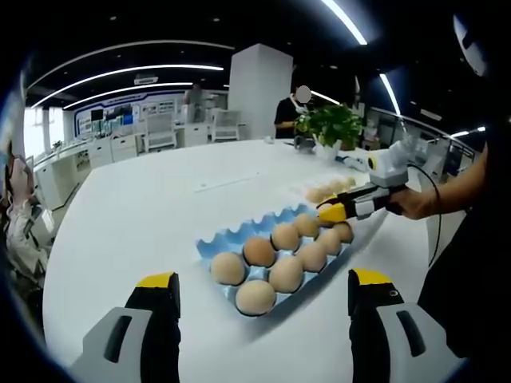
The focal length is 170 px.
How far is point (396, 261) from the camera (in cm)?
24.1
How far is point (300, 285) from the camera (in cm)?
18.1
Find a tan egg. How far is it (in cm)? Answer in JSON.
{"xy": [256, 295], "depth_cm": 15.0}
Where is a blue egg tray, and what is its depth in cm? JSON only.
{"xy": [227, 239], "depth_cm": 25.6}
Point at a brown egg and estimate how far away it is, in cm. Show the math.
Location: (258, 249)
Edges: (243, 249), (274, 253)
Size in pixels = sqrt((274 - 243)**2 + (253 - 249)**2) = 31 px
Physical size ~ 4.0 cm
Depth = focal length * physical size / size in pixels = 170 * 4.0 / 31 = 21.9 cm
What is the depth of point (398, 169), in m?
0.214
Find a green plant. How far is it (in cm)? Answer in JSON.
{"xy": [332, 123], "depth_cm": 75.5}
